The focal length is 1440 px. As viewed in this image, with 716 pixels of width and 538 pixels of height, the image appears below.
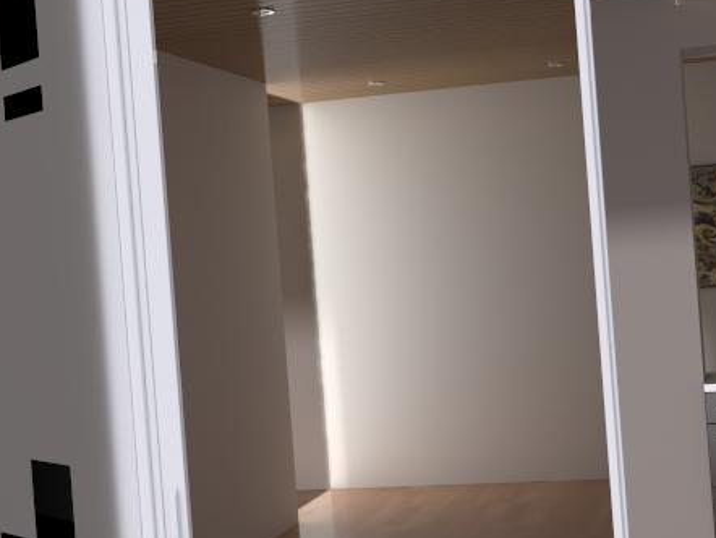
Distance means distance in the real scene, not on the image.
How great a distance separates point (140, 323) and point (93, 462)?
14.2 inches

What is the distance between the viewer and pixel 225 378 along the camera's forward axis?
7.81 meters

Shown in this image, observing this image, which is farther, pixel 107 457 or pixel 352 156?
pixel 352 156

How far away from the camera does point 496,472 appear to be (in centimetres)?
975

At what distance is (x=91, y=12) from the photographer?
350 cm

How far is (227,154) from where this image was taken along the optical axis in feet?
26.5

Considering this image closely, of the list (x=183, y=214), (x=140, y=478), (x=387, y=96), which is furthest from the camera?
(x=387, y=96)

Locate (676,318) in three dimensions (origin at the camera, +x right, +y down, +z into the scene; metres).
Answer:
(1.46, 0.23, 6.53)

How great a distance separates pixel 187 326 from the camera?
733cm

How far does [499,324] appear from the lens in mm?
9711

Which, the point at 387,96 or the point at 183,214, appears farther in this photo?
the point at 387,96

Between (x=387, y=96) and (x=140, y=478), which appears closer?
(x=140, y=478)

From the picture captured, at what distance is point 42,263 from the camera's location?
140 inches

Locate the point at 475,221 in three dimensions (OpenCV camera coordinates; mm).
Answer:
(797, -325, 9735)

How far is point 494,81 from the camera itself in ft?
31.4

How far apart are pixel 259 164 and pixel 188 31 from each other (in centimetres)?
197

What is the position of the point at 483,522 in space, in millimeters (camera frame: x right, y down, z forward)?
(732, 1478, 8362)

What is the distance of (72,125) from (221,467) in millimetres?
4354

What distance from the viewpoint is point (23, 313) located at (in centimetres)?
357

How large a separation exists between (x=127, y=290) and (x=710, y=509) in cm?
386

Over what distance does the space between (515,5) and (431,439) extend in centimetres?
402

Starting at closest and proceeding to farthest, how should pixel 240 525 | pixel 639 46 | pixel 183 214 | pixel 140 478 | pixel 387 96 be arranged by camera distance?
pixel 140 478
pixel 639 46
pixel 183 214
pixel 240 525
pixel 387 96

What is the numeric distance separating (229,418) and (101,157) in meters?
4.45
